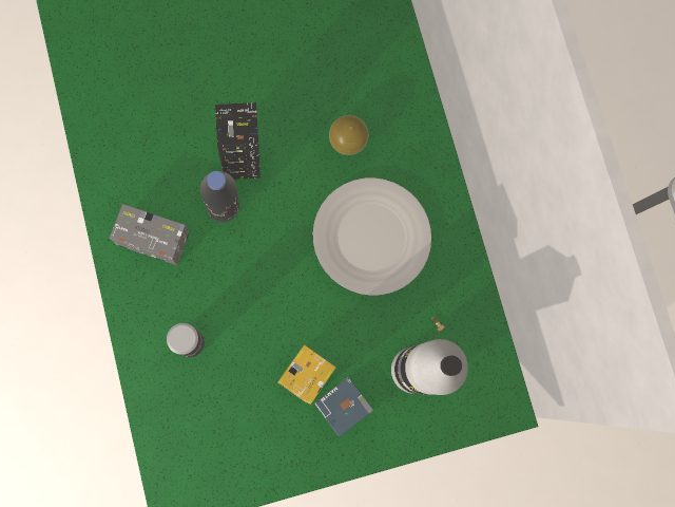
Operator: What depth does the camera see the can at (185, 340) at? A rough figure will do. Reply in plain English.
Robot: From the viewpoint of this photo, the can at (185, 340) is 4 ft away.
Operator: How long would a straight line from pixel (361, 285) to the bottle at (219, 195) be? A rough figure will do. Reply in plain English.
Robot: Measured point to point, pixel (361, 285) and the bottle at (219, 195) are 1 ft apart.
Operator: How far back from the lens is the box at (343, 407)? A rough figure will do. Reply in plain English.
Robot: The box at (343, 407) appears at a camera distance of 5 ft.
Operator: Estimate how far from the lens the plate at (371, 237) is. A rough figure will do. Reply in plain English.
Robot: The plate at (371, 237) has a depth from the camera of 5 ft.
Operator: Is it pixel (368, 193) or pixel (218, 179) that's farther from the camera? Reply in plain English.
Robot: When pixel (368, 193) and pixel (218, 179) are compared by camera distance, the farther is pixel (368, 193).
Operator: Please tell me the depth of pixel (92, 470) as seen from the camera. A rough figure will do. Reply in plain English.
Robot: The scene depth at pixel (92, 470) is 6 ft.
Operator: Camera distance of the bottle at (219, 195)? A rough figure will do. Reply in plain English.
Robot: The bottle at (219, 195) is at a depth of 4 ft.
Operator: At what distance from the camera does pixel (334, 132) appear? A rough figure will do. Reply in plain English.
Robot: The range from the camera to pixel (334, 132) is 5 ft.
